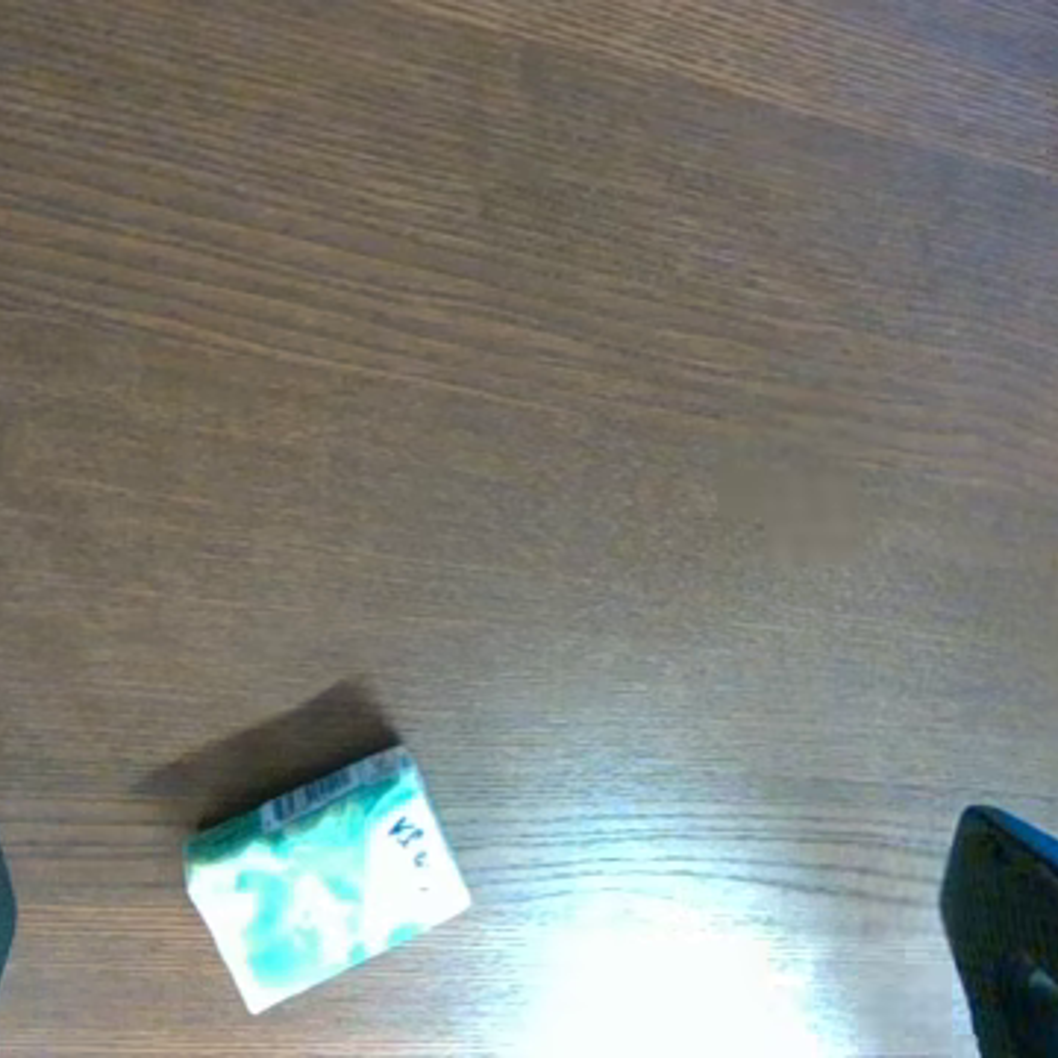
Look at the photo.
What gripper opening do I need for the green tissue pack?
Options: 11.8 inches | 5.8 inches | 2.9 inches | 24.0 inches
2.9 inches
Need depth of the green tissue pack from the camera.
Options: 11.1 inches | 18.3 inches | 6.7 inches
11.1 inches
